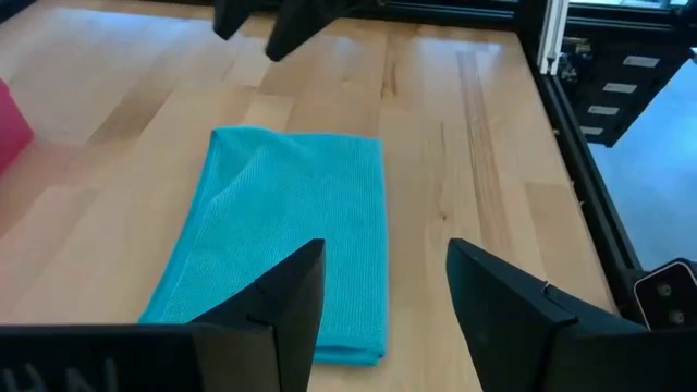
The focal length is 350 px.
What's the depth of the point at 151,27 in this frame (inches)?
About 19.5in from the camera.

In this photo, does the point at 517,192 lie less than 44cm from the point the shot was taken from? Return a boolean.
true

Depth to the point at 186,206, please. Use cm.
It's about 30.2cm away.

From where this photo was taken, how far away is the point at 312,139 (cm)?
It's about 34.3cm away.

